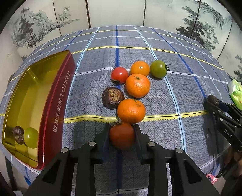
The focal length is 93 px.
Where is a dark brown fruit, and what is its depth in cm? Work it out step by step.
Location: (113, 97)
Endpoints: (104, 106), (118, 88)
Size in pixels = sqrt((118 - 104)^2 + (106 - 88)^2) = 23 px
Actual size: about 3.3 cm
Distance from the camera = focal length * actual size / size in pixels = 93 * 3.3 / 23 = 13.3 cm
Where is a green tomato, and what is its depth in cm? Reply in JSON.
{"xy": [158, 68], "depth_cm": 15.6}
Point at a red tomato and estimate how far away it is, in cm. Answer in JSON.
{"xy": [122, 135], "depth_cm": 9.5}
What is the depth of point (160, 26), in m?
0.590
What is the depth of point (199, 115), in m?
0.135
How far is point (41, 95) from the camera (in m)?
0.160
